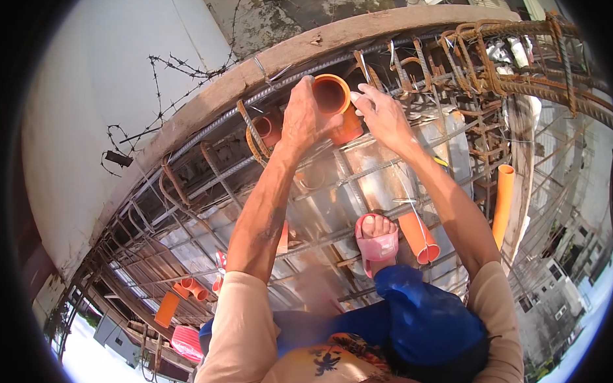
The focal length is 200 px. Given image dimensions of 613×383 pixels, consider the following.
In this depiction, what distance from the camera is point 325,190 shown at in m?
0.475

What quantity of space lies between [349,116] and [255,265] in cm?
37.1

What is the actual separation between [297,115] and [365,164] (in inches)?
7.76

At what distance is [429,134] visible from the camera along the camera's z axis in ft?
1.290

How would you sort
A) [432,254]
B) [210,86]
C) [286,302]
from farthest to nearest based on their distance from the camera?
1. [286,302]
2. [432,254]
3. [210,86]

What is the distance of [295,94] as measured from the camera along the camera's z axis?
32.2 centimetres

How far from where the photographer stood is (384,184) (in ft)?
1.480

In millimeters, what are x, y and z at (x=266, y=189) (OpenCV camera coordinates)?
(-63, -3, 314)

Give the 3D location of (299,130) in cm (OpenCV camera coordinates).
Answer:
(-1.3, -10.4, 33.6)

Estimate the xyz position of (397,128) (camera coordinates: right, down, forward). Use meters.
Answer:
(0.130, -0.092, 0.262)

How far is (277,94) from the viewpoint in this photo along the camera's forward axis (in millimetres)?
544

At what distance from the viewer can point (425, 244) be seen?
1.465 feet

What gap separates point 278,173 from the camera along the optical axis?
1.062ft

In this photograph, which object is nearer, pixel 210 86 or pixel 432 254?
pixel 210 86

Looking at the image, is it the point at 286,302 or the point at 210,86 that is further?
the point at 286,302

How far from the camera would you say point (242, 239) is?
0.272m

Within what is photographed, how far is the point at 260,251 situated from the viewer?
277 mm

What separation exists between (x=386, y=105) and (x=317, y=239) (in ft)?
1.117

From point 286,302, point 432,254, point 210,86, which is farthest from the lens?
point 286,302

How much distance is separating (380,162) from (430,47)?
0.326 m

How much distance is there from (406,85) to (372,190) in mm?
258

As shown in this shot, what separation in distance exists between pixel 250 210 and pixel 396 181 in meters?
0.357
